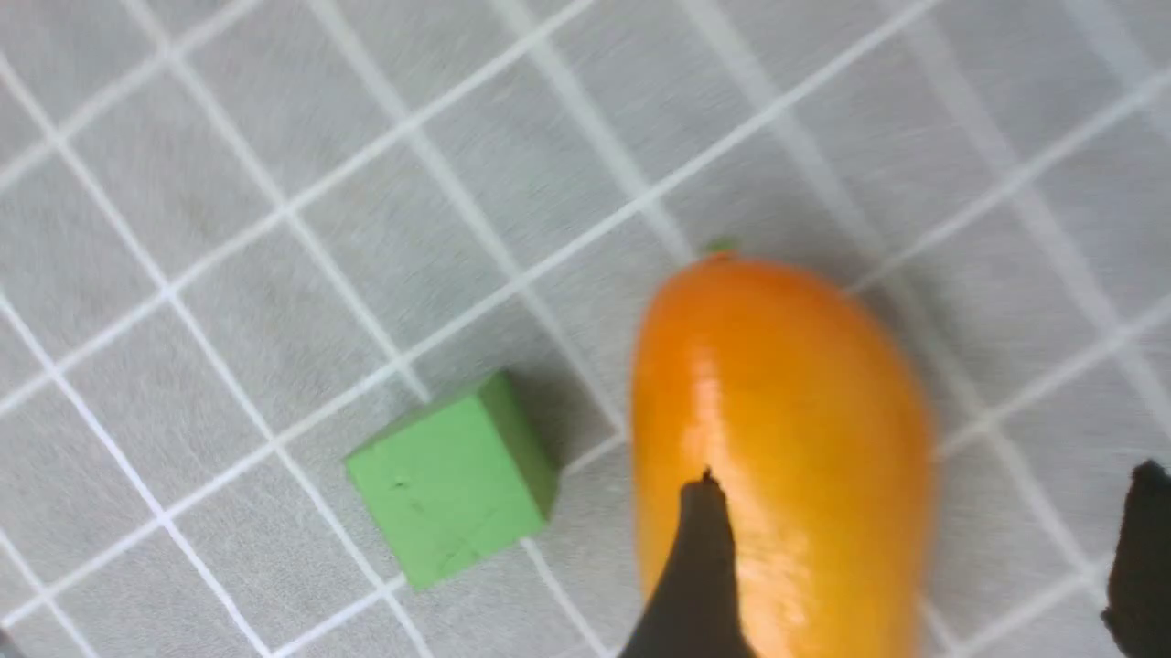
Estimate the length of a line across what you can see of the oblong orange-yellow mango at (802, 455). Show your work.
Actual size: about 6.5 cm
Opposite edges: (632, 455), (932, 455)
Size in the image = 932 - 632 = 300 px
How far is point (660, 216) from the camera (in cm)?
21.4
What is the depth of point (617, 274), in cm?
21.5
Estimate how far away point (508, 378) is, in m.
0.217
